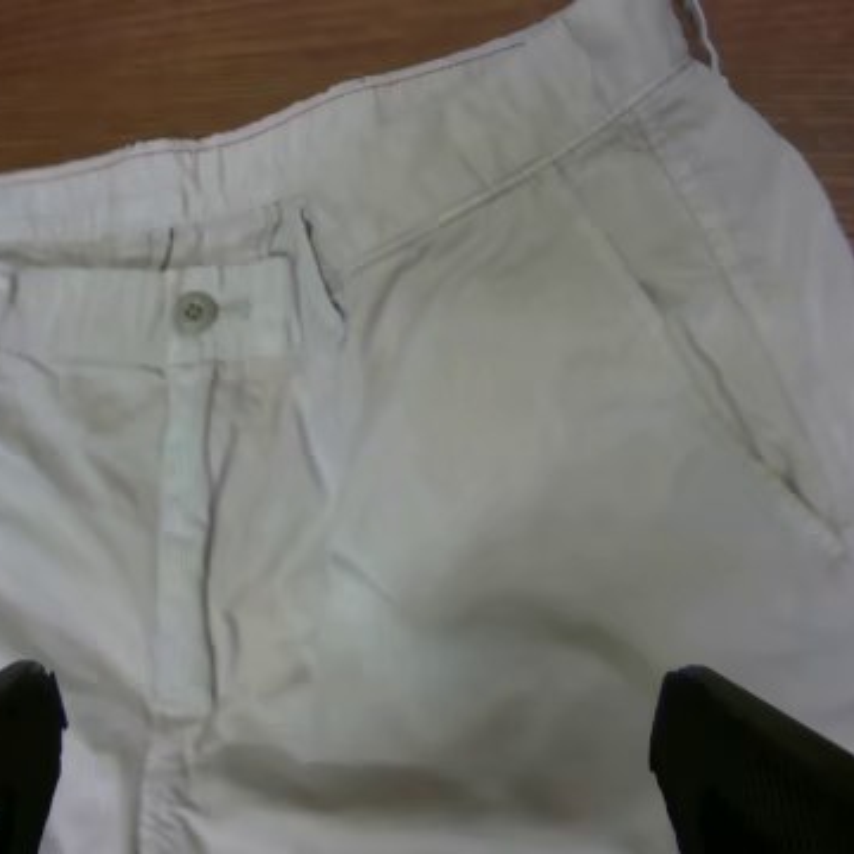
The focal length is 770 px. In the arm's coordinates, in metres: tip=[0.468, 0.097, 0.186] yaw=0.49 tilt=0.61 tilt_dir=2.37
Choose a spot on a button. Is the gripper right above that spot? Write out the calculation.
Button: pixel (198, 309)
Going straight down, the gripper lands at: (468, 598)
Offset right in the picture: about -0.111 m
Offset up in the picture: about 0.116 m
Picture right, in the arm's axes = (cos(yaw), sin(yaw)) = (cos(0.49), sin(0.49)) = (0.882, 0.471)
Picture up, in the arm's axes = (-sin(yaw), cos(yaw)) = (-0.471, 0.882)
Move = offset right * picture right + offset up * picture up = -0.111 * (0.882, 0.471) + 0.116 * (-0.471, 0.882) = (-0.153, 0.050) m
Target = tip + move = (0.468, 0.097) + (-0.153, 0.050) = (0.315, 0.147) m
Length of the move = sqrt((-0.153)^2 + 0.050^2) = 0.161 m
Lined up (within 0.02 m)? 0.161 >= 0.02, so no
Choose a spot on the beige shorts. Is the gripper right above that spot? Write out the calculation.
Beige shorts: pixel (359, 418)
Going straight down, the gripper lands at: (468, 598)
Offset right in the picture: about -0.041 m
Offset up in the picture: about 0.067 m
Picture right, in the arm's axes = (cos(yaw), sin(yaw)) = (cos(0.49), sin(0.49)) = (0.882, 0.471)
Picture up, in the arm's axes = (-sin(yaw), cos(yaw)) = (-0.471, 0.882)
Move = offset right * picture right + offset up * picture up = -0.041 * (0.882, 0.471) + 0.067 * (-0.471, 0.882) = (-0.068, 0.040) m
Target = tip + move = (0.468, 0.097) + (-0.068, 0.040) = (0.400, 0.137) m
Length of the move = sqrt((-0.068)^2 + 0.040^2) = 0.079 m
Lined up (within 0.02 m)? 0.079 >= 0.02, so no
